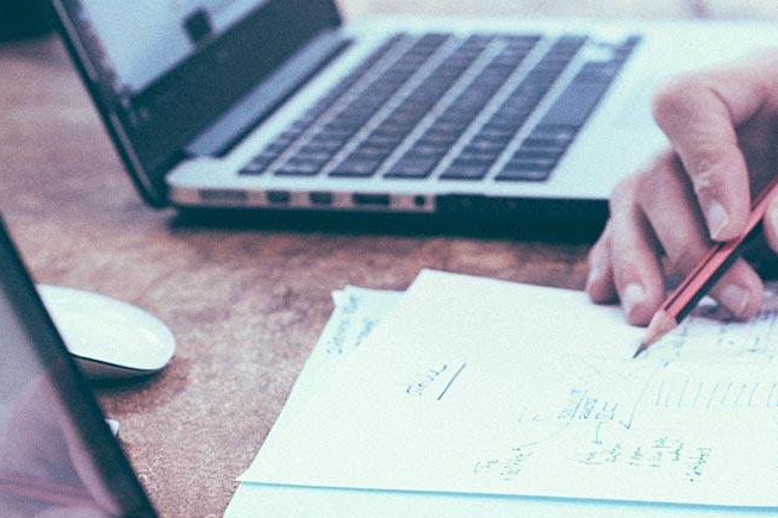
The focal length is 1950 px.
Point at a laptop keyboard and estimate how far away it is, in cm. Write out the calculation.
Position in the image: (443, 107)
Endpoints: (243, 167), (627, 61)
Apparent size = sqrt((627 - 243)**2 + (167 - 61)**2) = 398 px
Physical size ~ 15.6 cm
Distance from the camera = focal length * physical size / apparent size = 1950 * 15.6 / 398 = 76.4 cm
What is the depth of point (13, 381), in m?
0.431
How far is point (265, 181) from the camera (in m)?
0.698
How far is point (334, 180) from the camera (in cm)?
69.9
